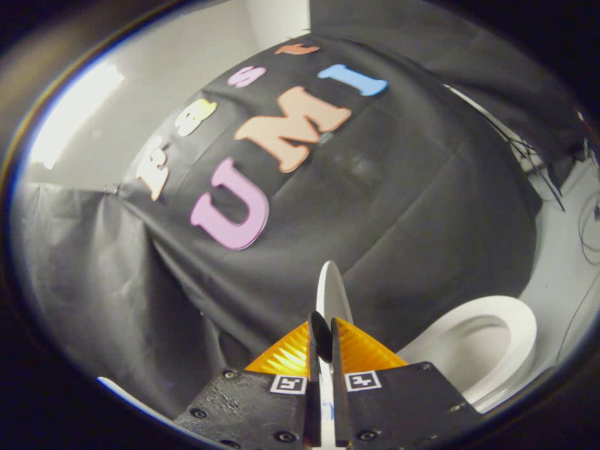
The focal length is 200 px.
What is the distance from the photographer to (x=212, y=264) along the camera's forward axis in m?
0.769

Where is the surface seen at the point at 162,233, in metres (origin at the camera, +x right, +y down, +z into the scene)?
(-0.694, 0.042, 0.831)

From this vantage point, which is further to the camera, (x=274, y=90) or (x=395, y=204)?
(x=274, y=90)

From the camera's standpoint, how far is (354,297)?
0.623m

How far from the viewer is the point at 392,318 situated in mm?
580

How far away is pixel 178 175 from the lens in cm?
86.3

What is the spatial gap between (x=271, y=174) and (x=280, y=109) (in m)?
0.334

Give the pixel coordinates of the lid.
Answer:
(331,290)

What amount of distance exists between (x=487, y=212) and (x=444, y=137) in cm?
35.4

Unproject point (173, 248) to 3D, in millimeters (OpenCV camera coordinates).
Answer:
(-599, 118, 798)

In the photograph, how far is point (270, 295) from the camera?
70.7 centimetres

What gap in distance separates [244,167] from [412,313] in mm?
883

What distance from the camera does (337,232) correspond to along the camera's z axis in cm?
63.9

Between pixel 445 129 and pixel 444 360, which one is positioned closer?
pixel 444 360

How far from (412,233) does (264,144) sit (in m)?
0.648

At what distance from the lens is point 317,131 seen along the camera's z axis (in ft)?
2.149

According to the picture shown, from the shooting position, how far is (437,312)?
1.726ft

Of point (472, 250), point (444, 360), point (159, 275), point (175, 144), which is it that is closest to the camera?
point (444, 360)
